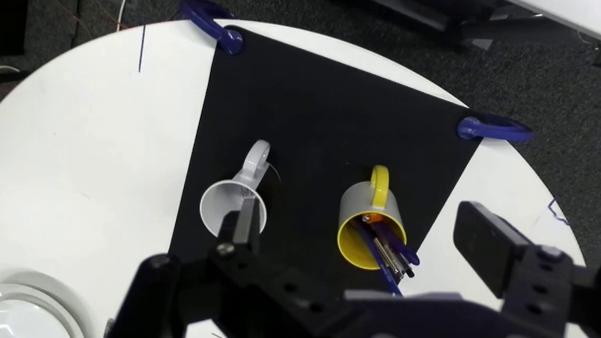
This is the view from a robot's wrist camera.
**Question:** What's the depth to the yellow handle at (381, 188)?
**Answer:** 17.6 in

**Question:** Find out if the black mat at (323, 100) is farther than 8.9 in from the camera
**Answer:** yes

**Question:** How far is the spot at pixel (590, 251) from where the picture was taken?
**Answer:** 52.6 in

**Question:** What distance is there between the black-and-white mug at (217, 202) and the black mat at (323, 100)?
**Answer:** 7.6 in

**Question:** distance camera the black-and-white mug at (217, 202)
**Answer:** 19.3 in

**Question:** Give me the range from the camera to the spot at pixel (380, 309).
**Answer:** 3.7 in

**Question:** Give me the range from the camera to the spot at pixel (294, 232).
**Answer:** 22.9 in

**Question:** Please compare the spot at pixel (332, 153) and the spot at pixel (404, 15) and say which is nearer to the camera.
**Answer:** the spot at pixel (332, 153)

